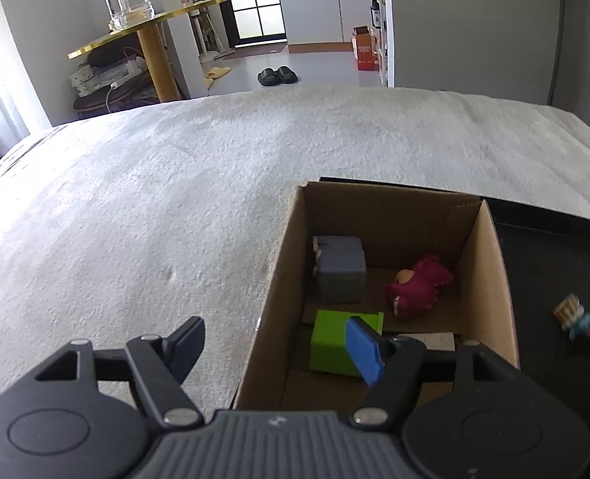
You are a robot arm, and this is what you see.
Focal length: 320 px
I want to know how far the dark red plush toy at (417, 287) is from the camera.
244mm.
Please identify which of the pale grey bedcover at (128, 225) and pixel (372, 42) is nearest the camera.
The pale grey bedcover at (128, 225).
Give a pixel on a gold-topped round table, and its distance along the optical axis in mm.
(150, 38), 831mm
